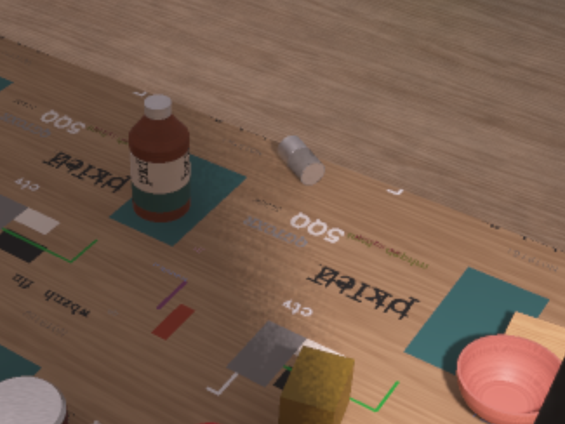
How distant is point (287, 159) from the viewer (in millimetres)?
1320

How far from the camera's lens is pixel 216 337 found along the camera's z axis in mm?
1110

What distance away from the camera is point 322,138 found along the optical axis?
2.446 m

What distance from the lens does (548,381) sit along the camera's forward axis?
1057 millimetres

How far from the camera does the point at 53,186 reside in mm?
1293

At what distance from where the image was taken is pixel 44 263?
1.187 meters

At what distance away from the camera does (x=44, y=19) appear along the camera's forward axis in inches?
110.77

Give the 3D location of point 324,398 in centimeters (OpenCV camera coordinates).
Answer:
(3.7, 16.8, 97.7)

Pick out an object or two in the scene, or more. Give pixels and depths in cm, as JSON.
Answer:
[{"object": "block", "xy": [315, 398], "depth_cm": 97.6}, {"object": "battery", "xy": [301, 160], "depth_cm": 130.2}, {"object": "can", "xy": [21, 419], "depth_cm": 96.9}]

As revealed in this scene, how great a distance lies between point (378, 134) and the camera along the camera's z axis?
246.4 cm
